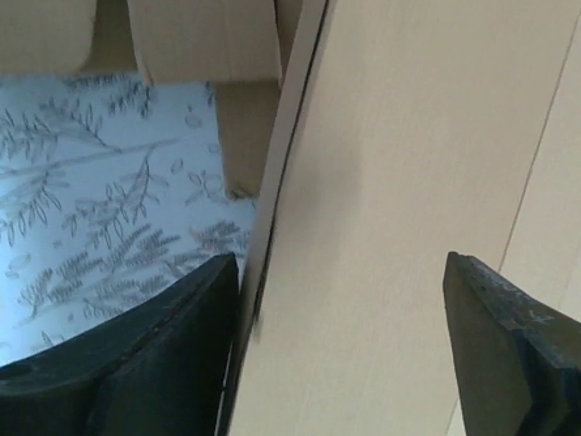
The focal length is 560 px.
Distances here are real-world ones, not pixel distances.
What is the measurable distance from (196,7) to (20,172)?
9.8 centimetres

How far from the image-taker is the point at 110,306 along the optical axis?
0.264m

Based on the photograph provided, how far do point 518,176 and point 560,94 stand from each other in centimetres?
4.4

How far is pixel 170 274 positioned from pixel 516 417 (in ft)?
0.667

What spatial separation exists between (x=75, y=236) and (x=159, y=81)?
0.079m

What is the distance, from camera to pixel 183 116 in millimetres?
247

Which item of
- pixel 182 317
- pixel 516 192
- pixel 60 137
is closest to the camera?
pixel 182 317

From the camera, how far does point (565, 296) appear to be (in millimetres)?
308

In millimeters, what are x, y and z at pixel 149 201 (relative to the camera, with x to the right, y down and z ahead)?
(-61, -7, 254)

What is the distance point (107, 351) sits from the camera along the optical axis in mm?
85

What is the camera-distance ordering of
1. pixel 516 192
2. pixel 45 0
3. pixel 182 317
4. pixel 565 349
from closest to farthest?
pixel 565 349 < pixel 182 317 < pixel 45 0 < pixel 516 192

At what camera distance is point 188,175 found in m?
0.255

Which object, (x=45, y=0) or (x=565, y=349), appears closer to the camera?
(x=565, y=349)

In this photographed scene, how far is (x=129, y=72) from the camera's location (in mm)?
230

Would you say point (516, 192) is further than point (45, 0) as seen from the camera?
Yes

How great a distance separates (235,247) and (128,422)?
0.196 metres

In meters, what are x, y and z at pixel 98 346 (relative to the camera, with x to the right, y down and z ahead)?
(-0.028, 0.019, 0.088)

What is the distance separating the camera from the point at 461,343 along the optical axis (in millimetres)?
129

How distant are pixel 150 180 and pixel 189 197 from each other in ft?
0.060

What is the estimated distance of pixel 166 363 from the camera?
0.090m

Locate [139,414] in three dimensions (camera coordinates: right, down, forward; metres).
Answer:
(-0.020, 0.026, 0.079)

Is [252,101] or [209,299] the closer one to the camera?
[209,299]

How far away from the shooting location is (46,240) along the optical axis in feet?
0.813
